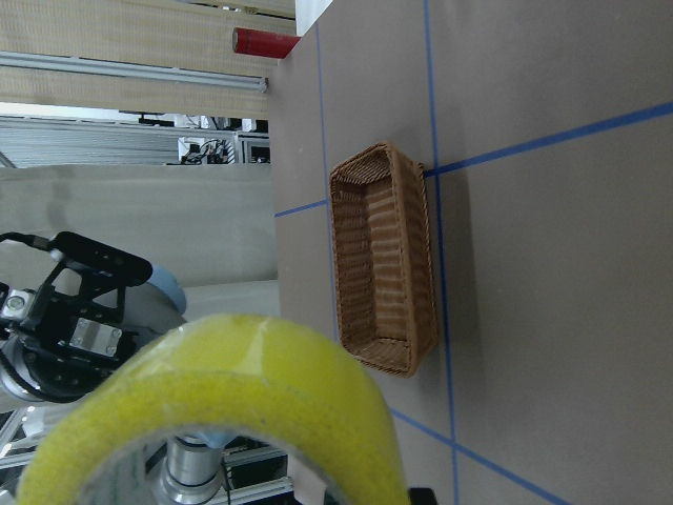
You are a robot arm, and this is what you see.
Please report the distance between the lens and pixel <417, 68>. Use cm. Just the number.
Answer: 72.8
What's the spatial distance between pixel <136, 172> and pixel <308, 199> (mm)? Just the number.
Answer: 953
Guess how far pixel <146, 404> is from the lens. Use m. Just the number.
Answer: 0.102
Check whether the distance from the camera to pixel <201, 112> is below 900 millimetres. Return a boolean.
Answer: False
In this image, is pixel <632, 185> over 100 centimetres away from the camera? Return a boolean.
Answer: False
